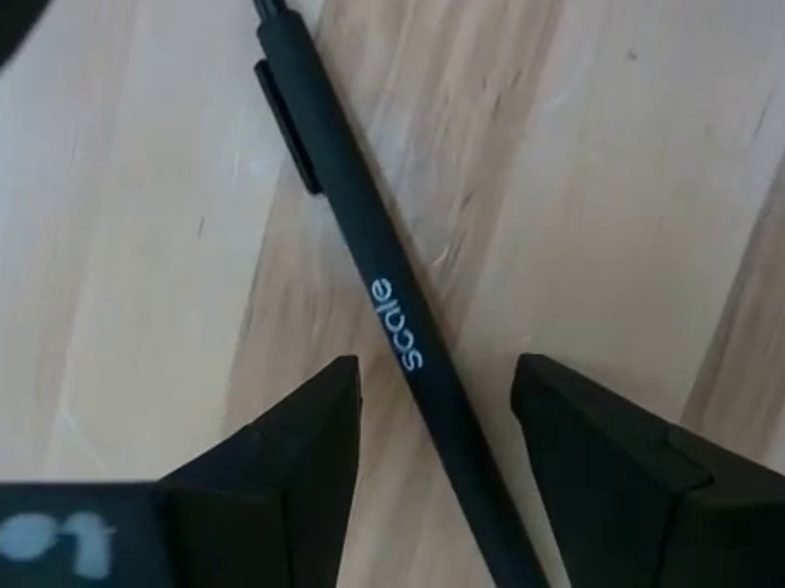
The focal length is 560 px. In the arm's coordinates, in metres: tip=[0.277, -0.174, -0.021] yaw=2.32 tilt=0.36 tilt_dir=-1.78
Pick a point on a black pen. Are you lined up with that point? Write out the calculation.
Black pen: pixel (299, 91)
Going straight down, the gripper lands at: (448, 380)
Gap right in the image ≈ -0.023 m
Gap up in the image ≈ 0.053 m
Image right, in the arm's axes = (cos(yaw), sin(yaw)) = (cos(2.32), sin(2.32)) = (-0.681, 0.732)
Image up, in the arm's axes = (-sin(yaw), cos(yaw)) = (-0.732, -0.681)
Move = gap right * image right + gap up * image up = -0.023 * (-0.681, 0.732) + 0.053 * (-0.732, -0.681) = (-0.023, -0.053) m
Target = tip + move = (0.277, -0.174) + (-0.023, -0.053) = (0.254, -0.227) m
Distance to move = sqrt((-0.023)^2 + (-0.053)^2) = 0.058 m
Lined up (within 0.02 m)? 0.058 >= 0.02, so no
